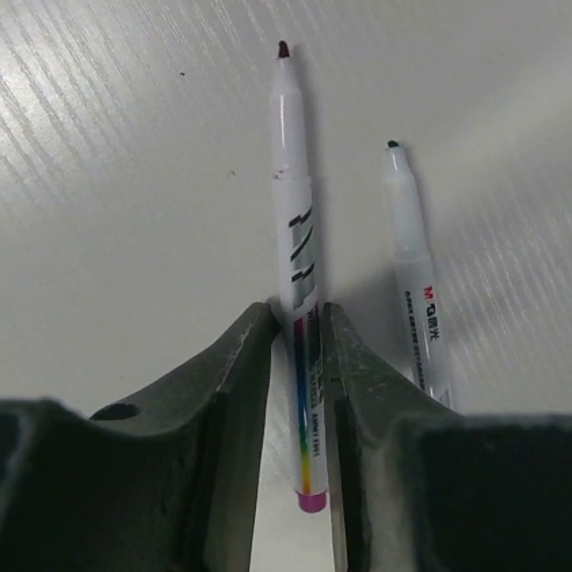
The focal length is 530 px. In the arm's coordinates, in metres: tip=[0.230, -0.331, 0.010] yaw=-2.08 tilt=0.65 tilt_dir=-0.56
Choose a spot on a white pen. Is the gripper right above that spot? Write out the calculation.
White pen: pixel (415, 267)
Going straight down, the gripper lands at: (322, 315)
Error right in the image ≈ 0.025 m
Error up in the image ≈ 0.015 m
Image right, in the arm's axes = (cos(yaw), sin(yaw)) = (cos(-2.08), sin(-2.08)) = (-0.487, -0.873)
Image up, in the arm's axes = (-sin(yaw), cos(yaw)) = (0.873, -0.487)
Move = error right * image right + error up * image up = 0.025 * (-0.487, -0.873) + 0.015 * (0.873, -0.487) = (0.001, -0.029) m
New position = tip + move = (0.230, -0.331) + (0.001, -0.029) = (0.231, -0.360) m
Distance to move = sqrt(0.001^2 + (-0.029)^2) = 0.029 m
Lined up (within 0.02 m)? 0.029 >= 0.02, so no
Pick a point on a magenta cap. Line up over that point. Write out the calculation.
Magenta cap: pixel (309, 503)
Going straight down, the gripper lands at: (322, 315)
Error right in the image ≈ -0.004 m
Error up in the image ≈ -0.061 m
Image right, in the arm's axes = (cos(yaw), sin(yaw)) = (cos(-2.08), sin(-2.08)) = (-0.487, -0.873)
Image up, in the arm's axes = (-sin(yaw), cos(yaw)) = (0.873, -0.487)
Move = error right * image right + error up * image up = -0.004 * (-0.487, -0.873) + (-0.061) * (0.873, -0.487) = (-0.051, 0.033) m
New position = tip + move = (0.230, -0.331) + (-0.051, 0.033) = (0.179, -0.298) m
Distance to move = sqrt((-0.051)^2 + 0.033^2) = 0.061 m
Lined up before the move (within 0.02 m)? 0.061 >= 0.02, so no
